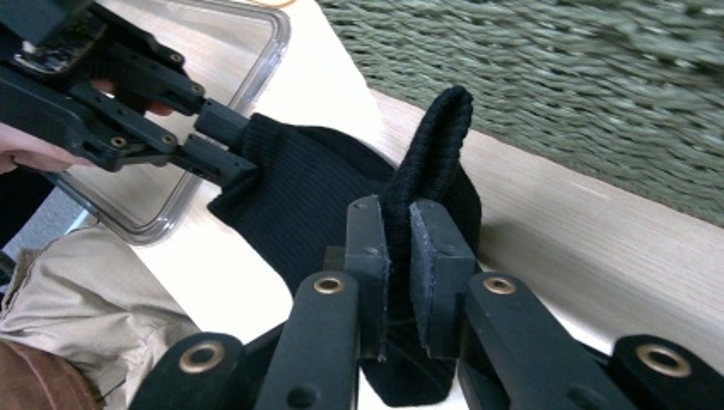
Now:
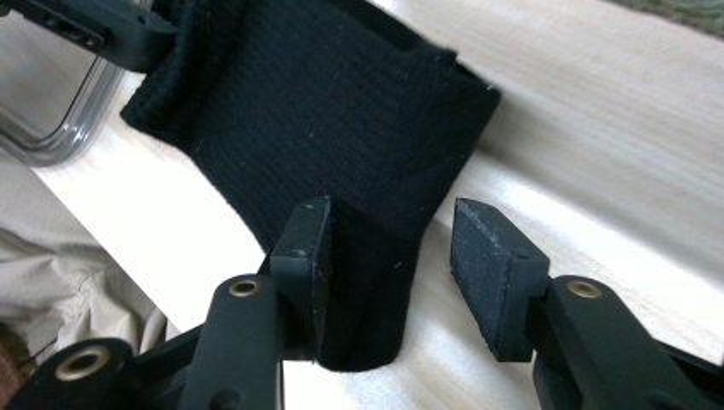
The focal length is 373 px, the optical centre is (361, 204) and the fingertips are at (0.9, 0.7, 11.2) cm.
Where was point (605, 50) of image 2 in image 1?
[514, 176]
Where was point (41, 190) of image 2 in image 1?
[124, 262]
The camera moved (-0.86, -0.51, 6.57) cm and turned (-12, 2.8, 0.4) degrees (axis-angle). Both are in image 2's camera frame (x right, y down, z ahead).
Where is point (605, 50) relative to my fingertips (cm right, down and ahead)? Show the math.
Same point in image 1: (514, 176)
Lens distortion: small
With the camera's turn undone = (514, 176) rotated by (12, -2.8, -0.4) degrees = (498, 95)
Shift in x = 498 - 605 = -107 px
Pixels from centre = 498 - 361 = 137 px
Depth = (focal length × move right - pixels from centre × move ahead) / shift = (373 × (-0.86) - 137 × 6.57) / (-107) = (-320.78 - 900.09) / (-107) = -1220.87 / (-107) = 11.4 cm
Right of the camera ≈ 7.6 cm
Down from the camera ≈ -4.8 cm
From the fingertips = (right, down, depth) - fingertips = (7.6, -4.8, 11.4) - (0.9, 0.7, 11.2) = (6.7, -5.5, 0.2) cm
Is that point where the fingertips would close? no
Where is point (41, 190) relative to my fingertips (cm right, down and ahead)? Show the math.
Same point in image 1: (124, 262)
Lens distortion: small
With the camera's turn undone = (124, 262) rotated by (12, -2.8, -0.4) degrees = (101, 186)
Shift in x = 101 - 41 = 60 px
Pixels from centre = 101 - 361 = -260 px
Depth = (focal length × move right - pixels from centre × move ahead) / shift = (373 × (-0.86) - (-260) × 6.57) / 60 = (-320.78 - (-1708.2)) / 60 = 1387.42 / 60 = 23.1 cm
Right of the camera ≈ -20.0 cm
Down from the camera ≈ -0.9 cm
From the fingertips = (right, down, depth) - fingertips = (-20.0, -0.9, 23.1) - (0.9, 0.7, 11.2) = (-20.9, -1.6, 11.9) cm
Is that point where the fingertips would close? no
